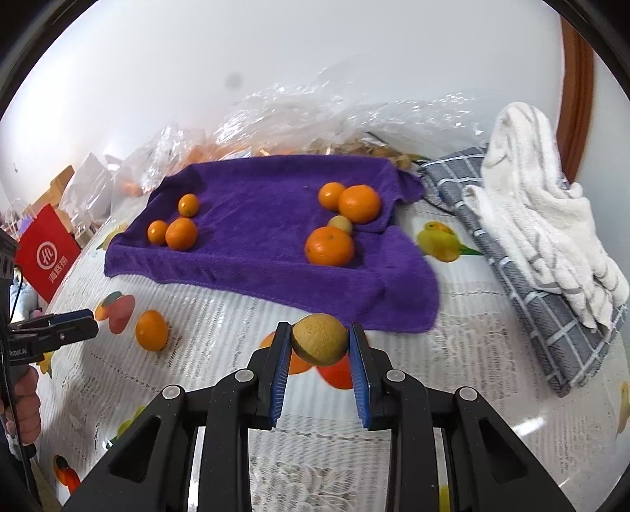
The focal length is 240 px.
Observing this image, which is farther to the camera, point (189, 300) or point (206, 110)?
point (206, 110)

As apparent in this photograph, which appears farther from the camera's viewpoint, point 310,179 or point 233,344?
point 310,179

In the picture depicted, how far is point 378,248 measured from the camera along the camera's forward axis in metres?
0.217

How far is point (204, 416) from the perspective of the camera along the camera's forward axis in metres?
0.062

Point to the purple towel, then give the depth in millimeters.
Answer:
(252, 236), 255 millimeters

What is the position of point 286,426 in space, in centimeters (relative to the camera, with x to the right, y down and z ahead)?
(-2.2, 10.5, 13.5)

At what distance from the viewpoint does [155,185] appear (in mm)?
356

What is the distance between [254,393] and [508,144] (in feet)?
1.234

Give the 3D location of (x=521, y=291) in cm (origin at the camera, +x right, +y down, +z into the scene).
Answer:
(17.6, 2.0, 15.7)

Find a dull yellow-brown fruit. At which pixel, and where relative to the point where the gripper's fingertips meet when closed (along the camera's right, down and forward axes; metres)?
[319, 342], offset (-0.001, -0.005, -0.029)

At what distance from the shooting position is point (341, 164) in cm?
30.7

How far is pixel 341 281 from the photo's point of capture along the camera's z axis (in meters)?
0.171

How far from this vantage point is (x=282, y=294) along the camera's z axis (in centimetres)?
19.5

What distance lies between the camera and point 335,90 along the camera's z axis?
0.949 feet

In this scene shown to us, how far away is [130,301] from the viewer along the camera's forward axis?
215 millimetres

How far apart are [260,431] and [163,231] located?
251 millimetres

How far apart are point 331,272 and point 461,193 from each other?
0.192m

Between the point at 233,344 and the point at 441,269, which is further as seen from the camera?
the point at 441,269

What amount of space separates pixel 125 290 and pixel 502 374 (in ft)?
1.298
